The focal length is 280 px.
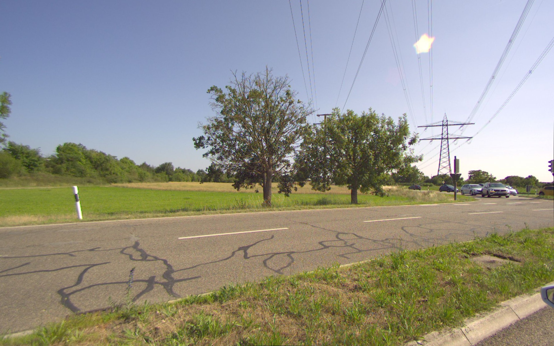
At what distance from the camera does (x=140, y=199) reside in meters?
24.6

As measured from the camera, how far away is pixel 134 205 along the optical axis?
20.1 m

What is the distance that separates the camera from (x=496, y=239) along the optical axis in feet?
19.7

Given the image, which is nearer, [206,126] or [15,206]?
[206,126]

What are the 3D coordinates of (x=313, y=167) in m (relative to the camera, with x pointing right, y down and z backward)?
(1.85, -0.37, -15.43)

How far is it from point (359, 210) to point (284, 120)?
6089mm

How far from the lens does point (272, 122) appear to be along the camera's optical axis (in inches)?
569

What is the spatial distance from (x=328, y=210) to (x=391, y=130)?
26.2 feet

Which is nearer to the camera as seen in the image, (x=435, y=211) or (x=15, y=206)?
(x=435, y=211)

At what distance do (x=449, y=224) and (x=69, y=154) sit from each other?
77.9 m

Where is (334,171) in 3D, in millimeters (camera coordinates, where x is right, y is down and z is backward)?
(3015, -185, -15372)

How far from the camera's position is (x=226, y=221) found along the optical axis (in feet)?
27.9

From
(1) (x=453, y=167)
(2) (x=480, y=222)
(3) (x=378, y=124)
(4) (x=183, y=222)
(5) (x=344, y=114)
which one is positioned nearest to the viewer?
(4) (x=183, y=222)

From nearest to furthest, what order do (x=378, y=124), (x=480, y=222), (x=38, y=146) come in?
(x=480, y=222)
(x=378, y=124)
(x=38, y=146)

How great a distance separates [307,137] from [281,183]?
2.85m

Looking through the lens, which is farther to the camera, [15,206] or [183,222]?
[15,206]

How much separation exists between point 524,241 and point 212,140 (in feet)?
38.3

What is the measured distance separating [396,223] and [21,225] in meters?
10.4

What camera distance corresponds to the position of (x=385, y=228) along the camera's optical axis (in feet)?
26.0

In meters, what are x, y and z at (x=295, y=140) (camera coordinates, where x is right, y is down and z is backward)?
(0.84, -1.69, -14.62)

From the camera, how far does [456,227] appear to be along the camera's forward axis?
8.32 meters

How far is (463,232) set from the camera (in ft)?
24.2

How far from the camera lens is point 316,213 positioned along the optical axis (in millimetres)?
10568
